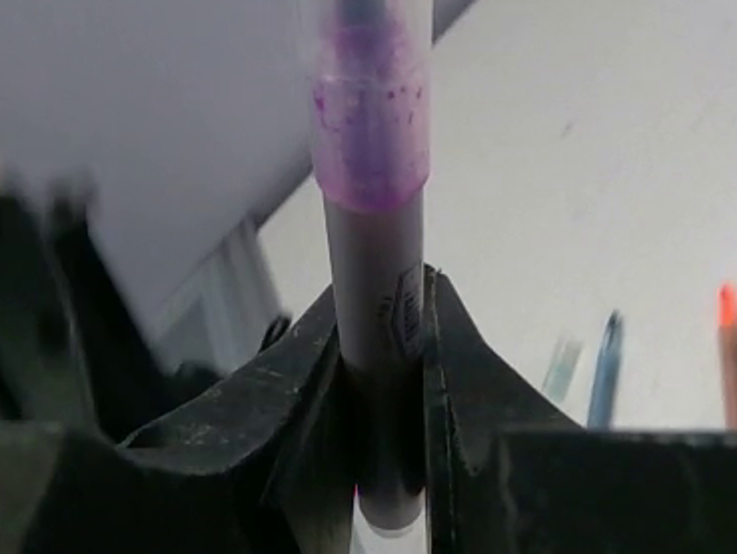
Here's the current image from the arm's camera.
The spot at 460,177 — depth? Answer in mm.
The depth is 667 mm.

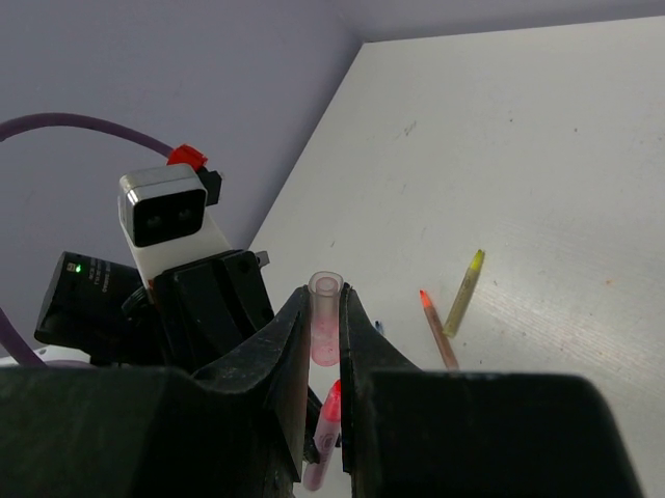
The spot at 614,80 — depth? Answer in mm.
The depth is 447 mm.

